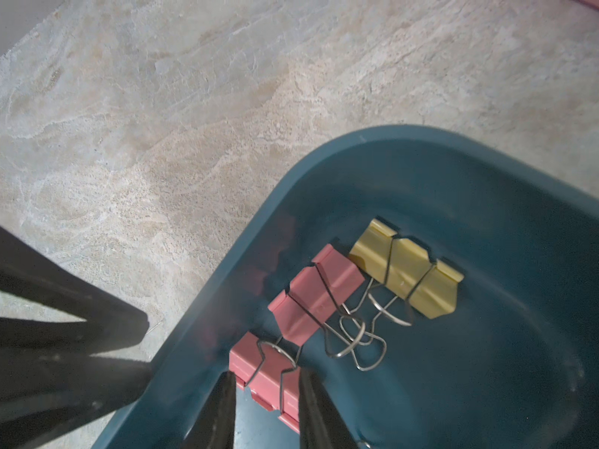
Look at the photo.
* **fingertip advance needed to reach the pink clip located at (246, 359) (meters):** 0.033
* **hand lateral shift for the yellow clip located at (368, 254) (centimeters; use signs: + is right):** 5.1
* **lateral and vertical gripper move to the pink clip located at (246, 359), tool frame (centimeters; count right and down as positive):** (-1.2, 3.0)
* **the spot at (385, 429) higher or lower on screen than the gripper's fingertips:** lower
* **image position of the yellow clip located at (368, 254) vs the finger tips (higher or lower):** higher
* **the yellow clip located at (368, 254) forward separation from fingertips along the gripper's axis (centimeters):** 5.0
